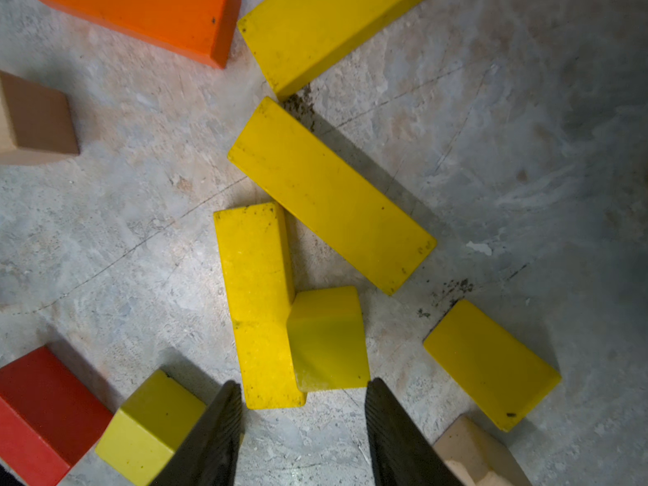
- If this photo were mirrored left-to-right, would the yellow block seen at (491, 365) then appear to the left of the yellow bar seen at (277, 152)?
- yes
- Which way, right or left, should you tell someone standing behind the camera and facing the same way to turn so the yellow block seen at (491, 365) is straight ahead?
- right
